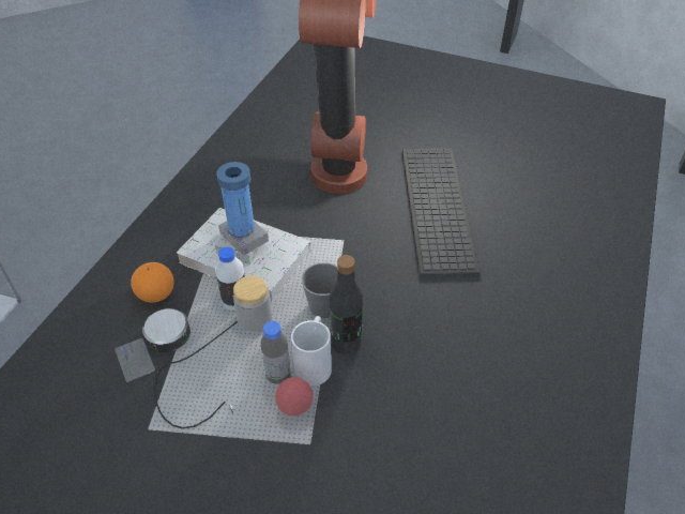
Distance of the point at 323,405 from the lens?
1.19 metres or so.
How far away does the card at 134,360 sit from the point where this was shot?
I'd say 1.26 metres.
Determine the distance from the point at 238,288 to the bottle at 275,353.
Straight line: 0.17 metres.
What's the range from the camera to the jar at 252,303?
Its depth is about 1.24 metres.
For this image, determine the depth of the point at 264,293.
1.25 metres from the camera.
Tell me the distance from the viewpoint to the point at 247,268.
1.37 metres.
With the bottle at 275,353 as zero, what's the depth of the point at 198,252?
My estimate is 0.26 metres.
